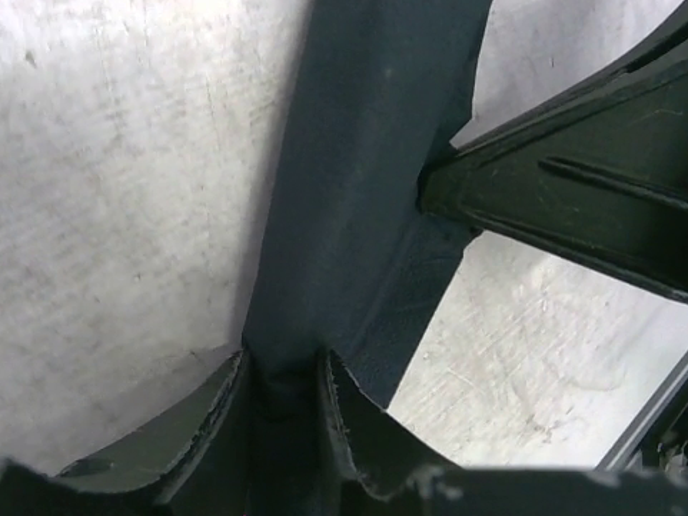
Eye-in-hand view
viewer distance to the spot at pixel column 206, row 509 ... 0.074 meters
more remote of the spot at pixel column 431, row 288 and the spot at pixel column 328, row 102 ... the spot at pixel column 431, row 288
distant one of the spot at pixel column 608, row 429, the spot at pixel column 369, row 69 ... the spot at pixel column 608, row 429
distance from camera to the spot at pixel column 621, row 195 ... 0.162 meters
